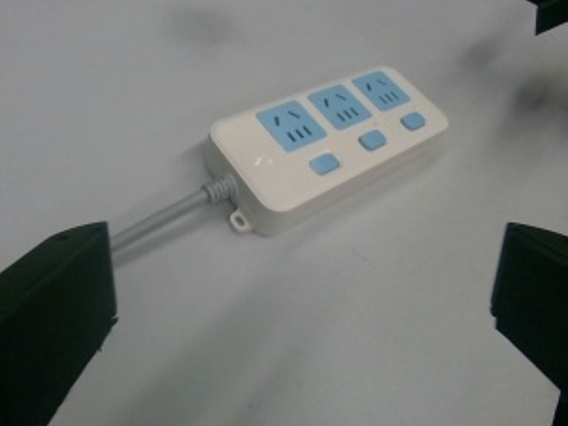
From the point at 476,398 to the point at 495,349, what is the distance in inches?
1.31

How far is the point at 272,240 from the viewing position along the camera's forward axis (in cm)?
24.0

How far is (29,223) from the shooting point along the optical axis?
0.686ft

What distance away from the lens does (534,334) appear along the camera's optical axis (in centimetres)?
8.0

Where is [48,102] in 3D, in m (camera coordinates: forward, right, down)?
(0.254, -0.151, -0.071)

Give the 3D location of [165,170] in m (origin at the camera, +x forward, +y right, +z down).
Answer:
(0.248, -0.073, -0.026)

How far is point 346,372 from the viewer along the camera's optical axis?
8.23 inches

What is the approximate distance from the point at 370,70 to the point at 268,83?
0.077 m

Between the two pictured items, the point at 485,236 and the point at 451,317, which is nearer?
the point at 451,317

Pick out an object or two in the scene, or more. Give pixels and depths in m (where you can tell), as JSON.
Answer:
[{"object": "cord", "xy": [163, 213]}, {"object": "strip", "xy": [329, 147], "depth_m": 0.250}]

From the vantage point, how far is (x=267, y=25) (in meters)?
0.355

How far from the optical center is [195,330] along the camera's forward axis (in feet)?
0.659

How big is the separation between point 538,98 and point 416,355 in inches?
12.10

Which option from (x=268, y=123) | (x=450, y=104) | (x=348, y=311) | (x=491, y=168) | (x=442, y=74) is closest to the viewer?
(x=348, y=311)

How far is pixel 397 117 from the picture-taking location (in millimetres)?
282

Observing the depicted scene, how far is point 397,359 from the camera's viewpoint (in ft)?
0.721

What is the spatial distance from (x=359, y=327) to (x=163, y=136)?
0.549ft

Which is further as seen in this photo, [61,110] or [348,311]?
[61,110]
